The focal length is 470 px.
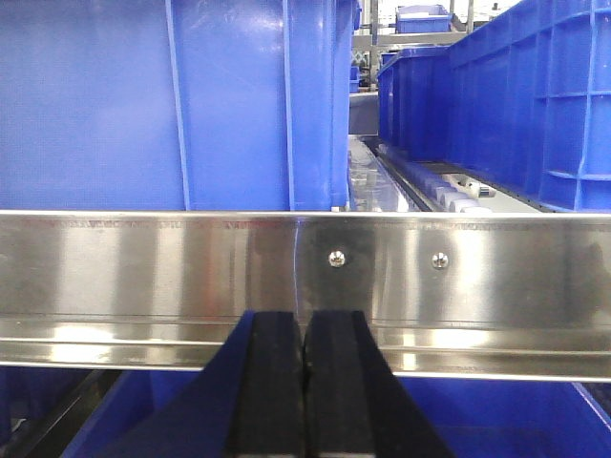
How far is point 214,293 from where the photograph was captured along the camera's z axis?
0.896 ft

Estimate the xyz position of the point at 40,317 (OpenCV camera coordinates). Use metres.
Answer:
(-0.150, 0.065, 0.281)

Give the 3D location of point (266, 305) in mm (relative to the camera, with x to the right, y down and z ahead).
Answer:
(-16, 57, 272)

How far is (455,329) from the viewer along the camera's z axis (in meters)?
0.269

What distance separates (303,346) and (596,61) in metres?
0.299

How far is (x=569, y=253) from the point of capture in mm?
253

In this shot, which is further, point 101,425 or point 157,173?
point 101,425

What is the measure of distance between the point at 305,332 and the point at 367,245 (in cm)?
16.2

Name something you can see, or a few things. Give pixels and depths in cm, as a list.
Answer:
- steel shelf rail (142, 272): 27.1 cm

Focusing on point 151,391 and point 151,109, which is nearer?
point 151,109

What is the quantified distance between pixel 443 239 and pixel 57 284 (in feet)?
0.719

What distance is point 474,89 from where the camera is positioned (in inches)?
21.50

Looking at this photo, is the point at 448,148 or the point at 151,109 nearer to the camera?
the point at 151,109

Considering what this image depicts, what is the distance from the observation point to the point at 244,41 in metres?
0.255

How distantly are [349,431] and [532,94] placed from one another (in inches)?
14.94

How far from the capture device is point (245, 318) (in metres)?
0.107

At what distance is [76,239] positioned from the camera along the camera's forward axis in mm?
266

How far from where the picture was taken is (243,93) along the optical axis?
0.261 m
